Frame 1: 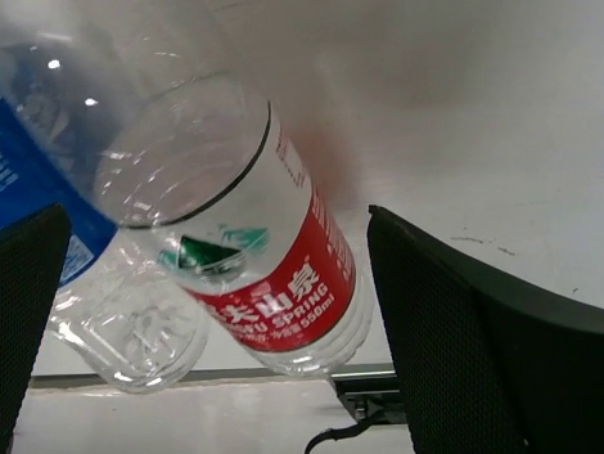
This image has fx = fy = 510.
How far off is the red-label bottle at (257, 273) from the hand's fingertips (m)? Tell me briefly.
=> approx 0.027 meters
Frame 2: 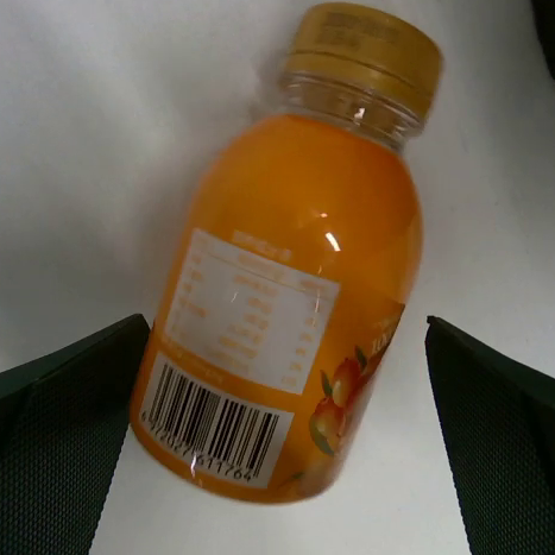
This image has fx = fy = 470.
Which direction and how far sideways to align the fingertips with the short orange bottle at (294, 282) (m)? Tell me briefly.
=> Should be 0.004 meters to the right.
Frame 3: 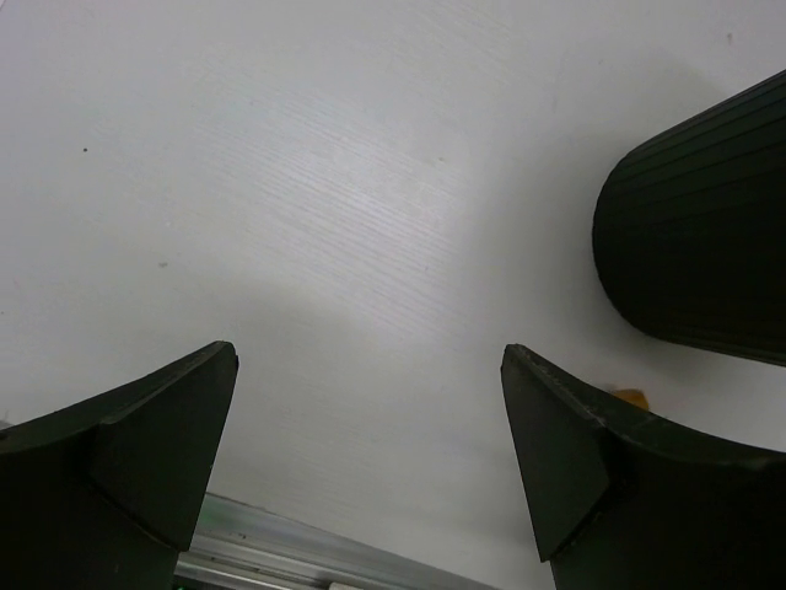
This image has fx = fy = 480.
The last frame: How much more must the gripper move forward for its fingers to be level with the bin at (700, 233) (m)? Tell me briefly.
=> Around 0.131 meters forward.
